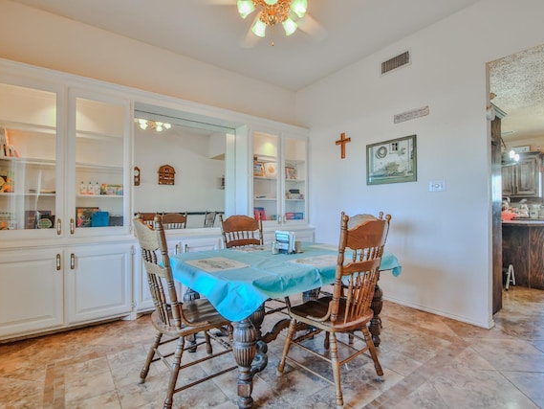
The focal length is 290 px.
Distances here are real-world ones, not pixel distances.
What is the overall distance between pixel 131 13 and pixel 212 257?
8.57 feet

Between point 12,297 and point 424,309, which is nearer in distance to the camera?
point 12,297

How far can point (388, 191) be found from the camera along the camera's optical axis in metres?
3.46

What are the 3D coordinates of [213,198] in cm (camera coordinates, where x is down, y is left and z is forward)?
(-8, 79, 393)

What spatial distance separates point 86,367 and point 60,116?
214 cm

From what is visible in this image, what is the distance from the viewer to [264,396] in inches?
66.4

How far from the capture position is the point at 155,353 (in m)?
2.05

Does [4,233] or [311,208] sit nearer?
[4,233]

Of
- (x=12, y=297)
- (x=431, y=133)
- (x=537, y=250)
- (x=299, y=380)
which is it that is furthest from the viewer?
(x=537, y=250)

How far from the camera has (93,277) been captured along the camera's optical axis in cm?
276

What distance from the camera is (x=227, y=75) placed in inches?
162

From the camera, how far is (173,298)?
1.55m

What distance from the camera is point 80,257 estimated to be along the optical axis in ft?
8.91

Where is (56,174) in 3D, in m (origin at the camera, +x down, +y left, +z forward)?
(-0.27, 1.96, 2.68)

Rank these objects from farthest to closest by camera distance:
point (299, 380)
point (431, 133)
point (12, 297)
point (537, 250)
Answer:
point (537, 250)
point (431, 133)
point (12, 297)
point (299, 380)

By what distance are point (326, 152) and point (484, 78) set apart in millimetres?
2075

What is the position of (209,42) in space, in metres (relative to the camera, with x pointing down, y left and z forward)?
(-1.91, 0.73, 3.42)

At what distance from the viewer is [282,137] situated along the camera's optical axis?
168 inches

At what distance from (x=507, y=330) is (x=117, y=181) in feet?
13.2

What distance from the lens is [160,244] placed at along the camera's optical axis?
5.03 ft

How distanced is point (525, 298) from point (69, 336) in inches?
196

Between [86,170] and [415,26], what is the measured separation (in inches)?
147

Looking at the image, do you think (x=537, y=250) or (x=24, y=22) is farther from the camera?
(x=537, y=250)
